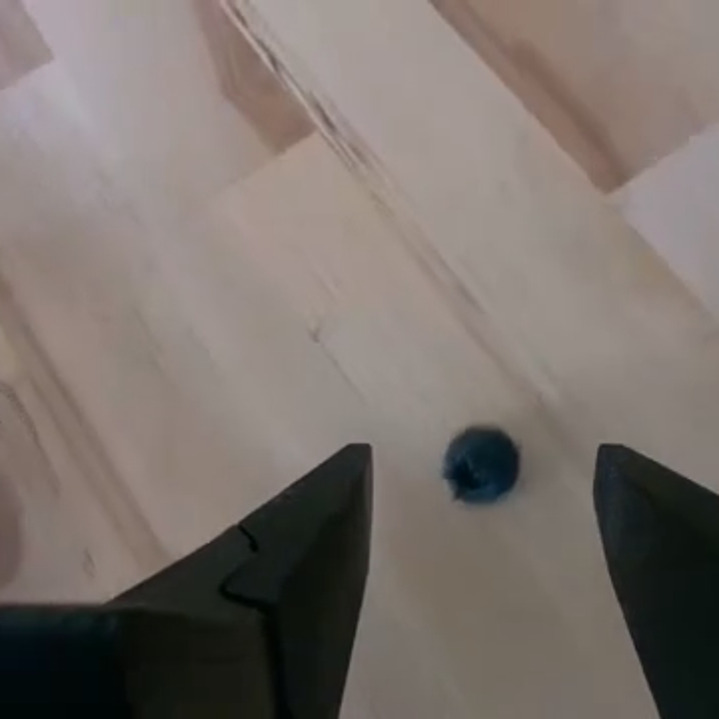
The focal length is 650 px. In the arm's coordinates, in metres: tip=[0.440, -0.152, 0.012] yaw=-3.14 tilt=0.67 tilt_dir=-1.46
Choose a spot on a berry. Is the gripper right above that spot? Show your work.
Berry: pixel (482, 464)
Where the gripper would land: (499, 493)
Offset right in the picture ≈ -0.003 m
Offset up in the picture ≈ 0.005 m
Picture right, in the arm's axes = (cos(yaw), sin(yaw)) = (cos(-3.14), sin(-3.14)) = (-1.000, -0.002)
Picture up, in the arm's axes = (-sin(yaw), cos(yaw)) = (0.002, -1.000)
Move = offset right · picture right + offset up · picture up = -0.003 · (-1.000, -0.002) + 0.005 · (0.002, -1.000) = (0.003, -0.005) m
Target = tip + move = (0.440, -0.152) + (0.003, -0.005) = (0.443, -0.157) m
Distance to move = √(0.003² + (-0.005)²) = 0.006 m
Lined up (within 0.02 m)? 0.006 < 0.02, so yes
